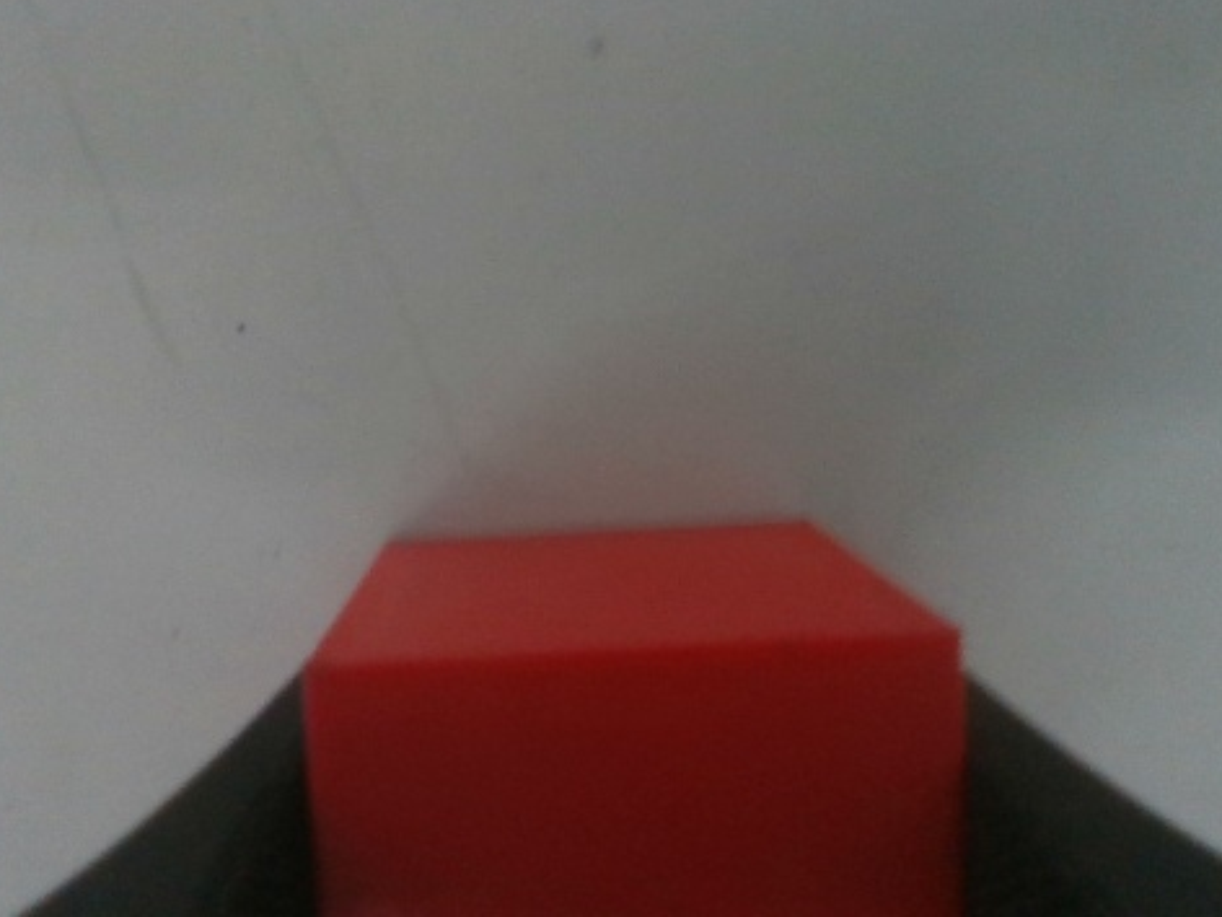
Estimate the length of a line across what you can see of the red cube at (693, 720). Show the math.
True size ~ 5.5 cm
Endpoints: (306, 720), (961, 720)
Size in pixels = 961 - 306 = 655 px
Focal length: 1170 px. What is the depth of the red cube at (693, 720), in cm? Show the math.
Depth = focal length * true size / size in pixels = 1170 * 5.5 / 655 = 9.8 cm
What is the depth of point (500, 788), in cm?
9.6
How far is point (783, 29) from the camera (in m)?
0.147
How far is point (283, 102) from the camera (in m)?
0.138
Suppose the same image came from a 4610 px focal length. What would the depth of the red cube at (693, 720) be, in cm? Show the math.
Depth = focal length * true size / size in pixels = 4610 * 5.5 / 655 = 38.7 cm
